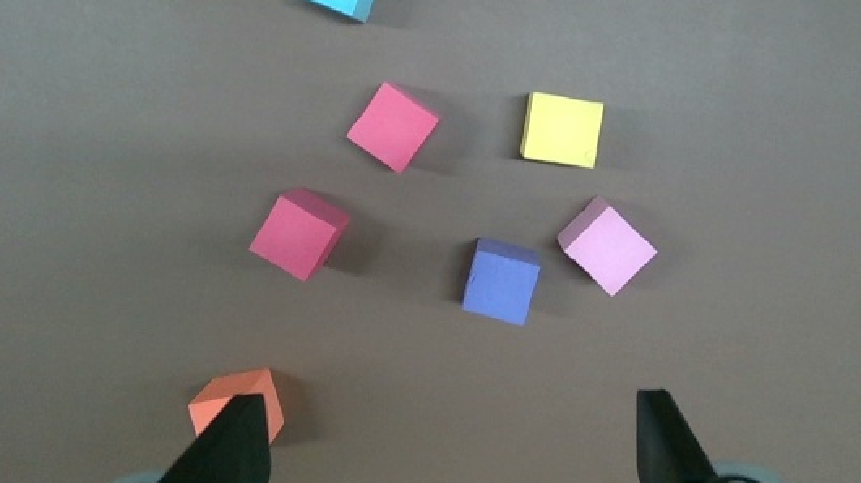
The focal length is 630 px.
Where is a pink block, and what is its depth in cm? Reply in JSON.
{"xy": [396, 123], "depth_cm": 55.3}
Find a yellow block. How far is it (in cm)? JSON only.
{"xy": [561, 128], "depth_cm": 55.2}
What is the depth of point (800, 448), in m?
0.653
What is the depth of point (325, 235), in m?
0.563
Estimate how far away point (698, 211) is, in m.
0.622
